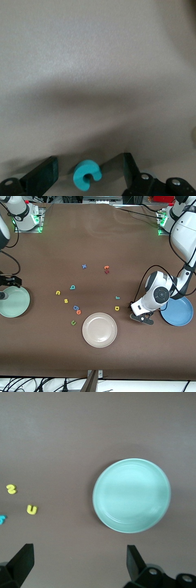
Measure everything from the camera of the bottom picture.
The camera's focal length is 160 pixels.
Compared with the jaws, the green plate at pixel x=132, y=496 is off to the right.
The along-axis distance from the fingertips to the green plate at pixel x=132, y=496 works out to 26.4 cm.
Aiming the end effector at the green plate at pixel x=132, y=496 requires, in the camera image, a move up.
